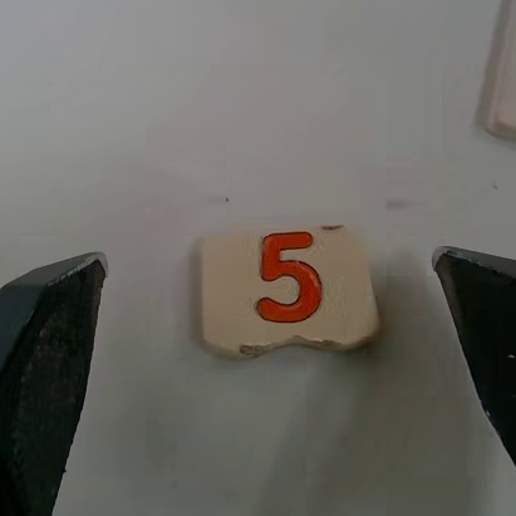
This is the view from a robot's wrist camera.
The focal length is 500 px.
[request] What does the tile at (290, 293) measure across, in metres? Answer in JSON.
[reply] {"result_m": 0.025}
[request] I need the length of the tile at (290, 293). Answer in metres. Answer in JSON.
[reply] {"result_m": 0.036}
